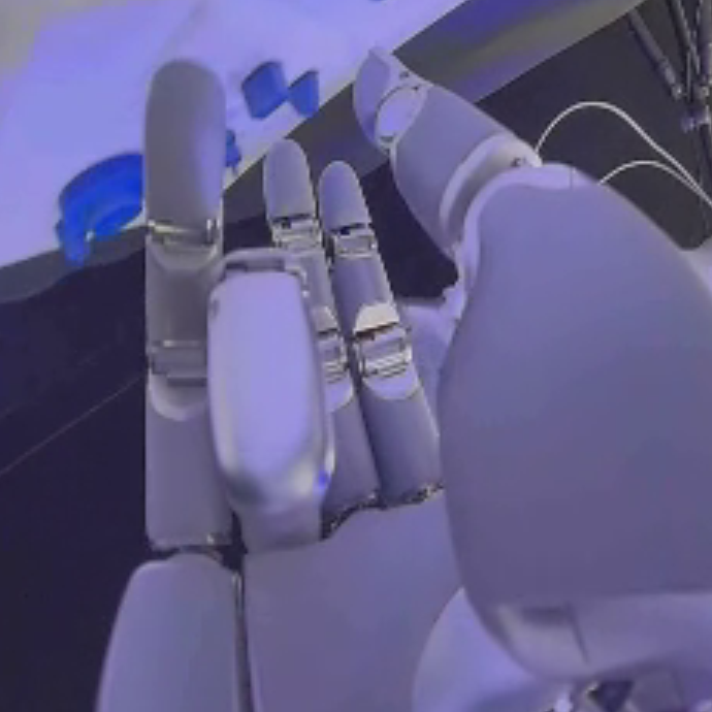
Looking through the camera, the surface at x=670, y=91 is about 48.7 cm away.
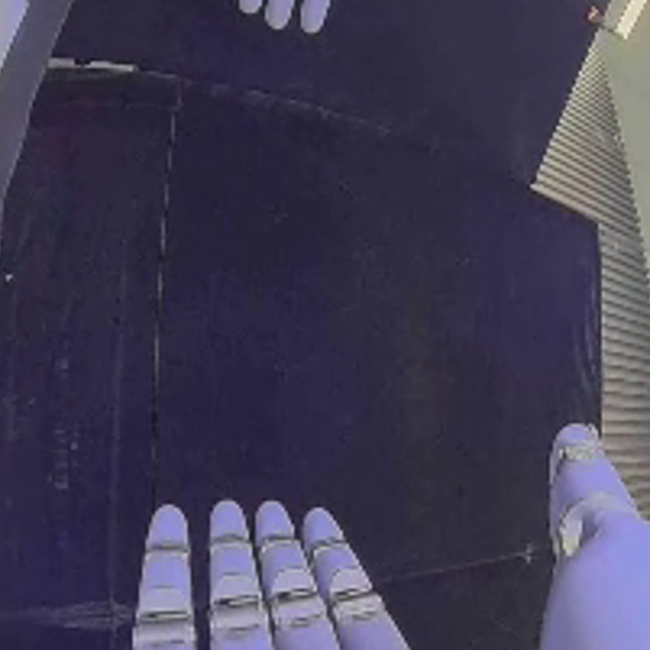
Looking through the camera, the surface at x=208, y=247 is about 83.0 cm away.
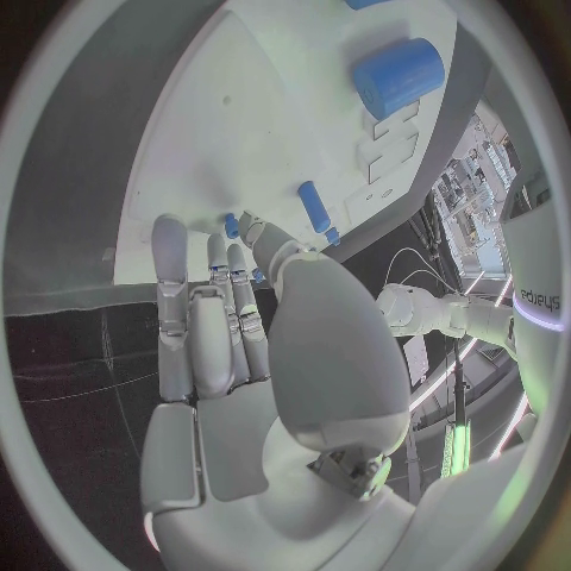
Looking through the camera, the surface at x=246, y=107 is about 6.6 cm away.
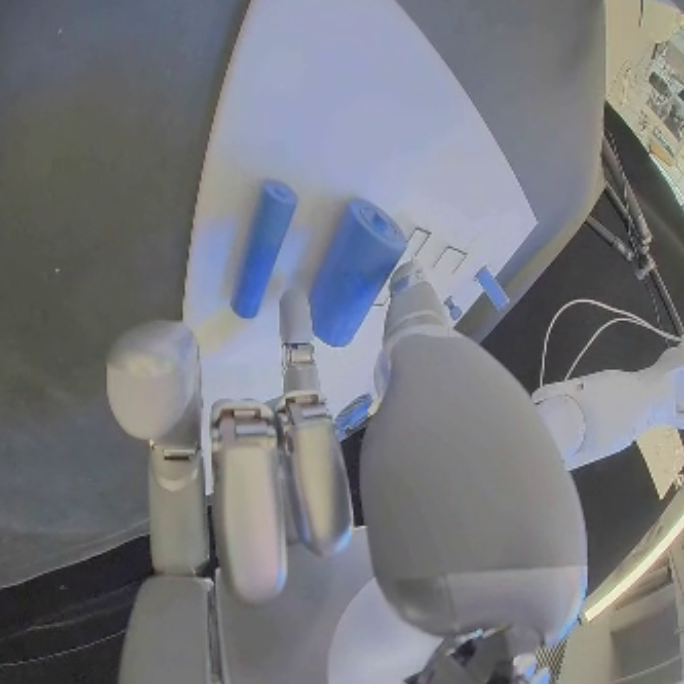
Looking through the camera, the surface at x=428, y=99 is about 10.6 cm away.
